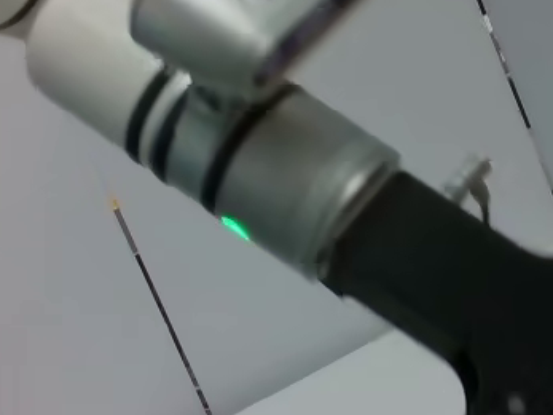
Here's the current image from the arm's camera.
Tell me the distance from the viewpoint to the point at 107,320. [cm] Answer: 89.0
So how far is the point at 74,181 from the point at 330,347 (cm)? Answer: 28.2
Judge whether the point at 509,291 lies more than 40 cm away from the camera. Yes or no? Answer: No.
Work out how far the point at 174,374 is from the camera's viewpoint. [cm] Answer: 90.2
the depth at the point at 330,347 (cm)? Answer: 92.8
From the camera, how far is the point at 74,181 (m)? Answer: 0.882
